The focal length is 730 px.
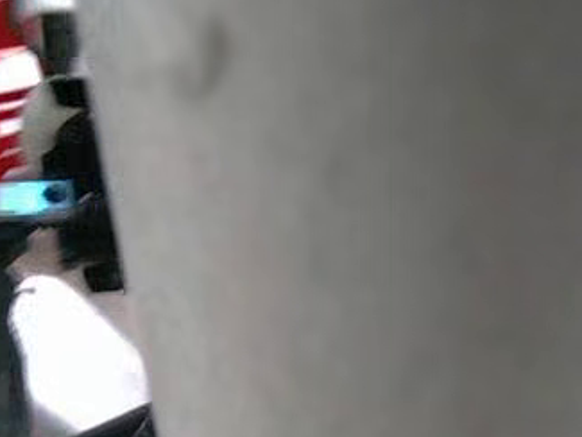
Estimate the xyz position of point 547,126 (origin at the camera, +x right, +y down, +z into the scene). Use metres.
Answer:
(0.015, -0.006, 0.043)

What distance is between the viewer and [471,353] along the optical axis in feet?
0.157

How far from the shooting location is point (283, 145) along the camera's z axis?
4.7 cm

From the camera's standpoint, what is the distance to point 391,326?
4.9cm

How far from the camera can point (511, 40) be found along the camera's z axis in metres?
0.042

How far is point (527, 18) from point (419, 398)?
0.026 m

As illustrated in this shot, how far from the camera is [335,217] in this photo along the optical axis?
47 mm

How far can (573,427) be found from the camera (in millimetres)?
49

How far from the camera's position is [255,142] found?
1.86 inches

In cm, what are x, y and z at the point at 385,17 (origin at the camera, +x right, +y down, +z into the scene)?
(0.5, -1.2, 4.2)

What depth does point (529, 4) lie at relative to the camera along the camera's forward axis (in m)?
0.041

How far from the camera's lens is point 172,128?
0.050 m

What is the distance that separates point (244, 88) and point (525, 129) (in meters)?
0.018

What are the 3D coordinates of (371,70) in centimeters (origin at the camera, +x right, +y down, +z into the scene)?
(0.5, -0.9, 4.3)
